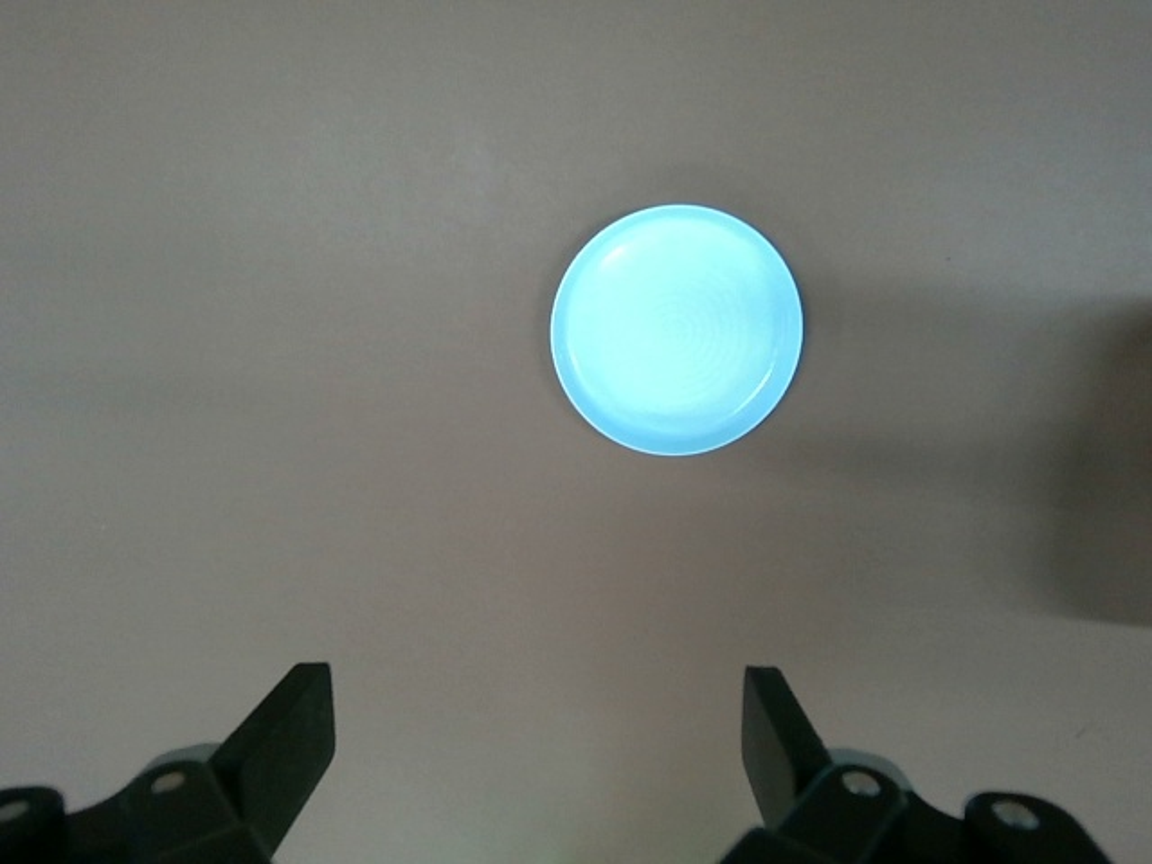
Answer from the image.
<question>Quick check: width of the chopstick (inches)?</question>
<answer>There isn't a chopstick in this view.</answer>
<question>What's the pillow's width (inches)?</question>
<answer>I can't find the pillow in this picture.</answer>
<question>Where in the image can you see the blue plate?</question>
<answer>[677, 330]</answer>
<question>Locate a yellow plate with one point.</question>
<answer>I don't see any yellow plate in this image.</answer>
